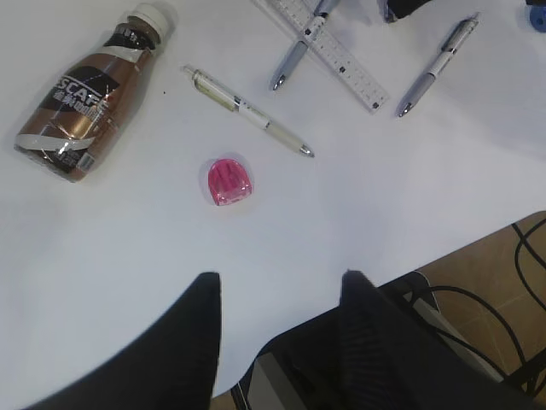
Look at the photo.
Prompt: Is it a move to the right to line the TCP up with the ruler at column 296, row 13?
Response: yep

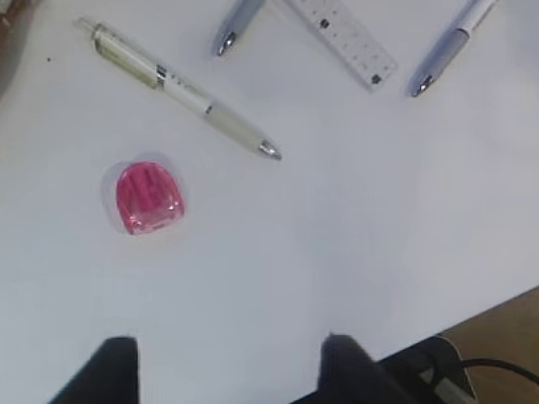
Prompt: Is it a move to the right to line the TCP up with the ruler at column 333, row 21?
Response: yep

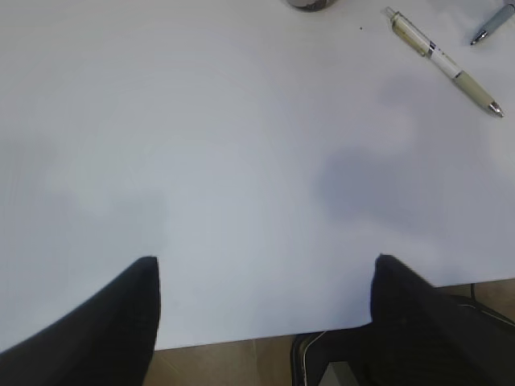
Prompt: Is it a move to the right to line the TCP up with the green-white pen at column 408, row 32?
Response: yep

